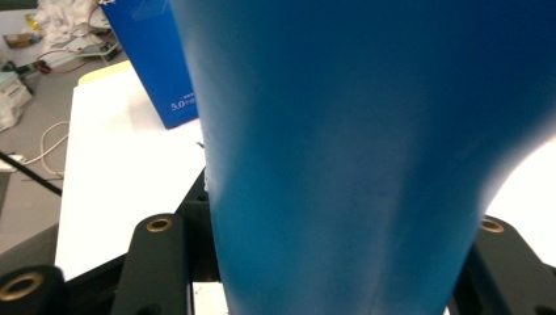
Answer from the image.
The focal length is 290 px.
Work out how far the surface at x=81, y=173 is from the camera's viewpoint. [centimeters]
35.4 cm

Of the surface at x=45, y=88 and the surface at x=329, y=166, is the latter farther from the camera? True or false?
False

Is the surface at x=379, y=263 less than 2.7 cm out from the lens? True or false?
False

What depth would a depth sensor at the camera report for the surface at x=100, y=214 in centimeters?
30.7 cm

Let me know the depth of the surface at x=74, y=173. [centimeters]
35.6 cm

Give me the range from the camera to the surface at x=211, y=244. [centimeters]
8.1 cm

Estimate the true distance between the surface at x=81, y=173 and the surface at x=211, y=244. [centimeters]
35.4 cm

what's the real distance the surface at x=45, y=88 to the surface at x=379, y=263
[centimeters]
260.7 cm

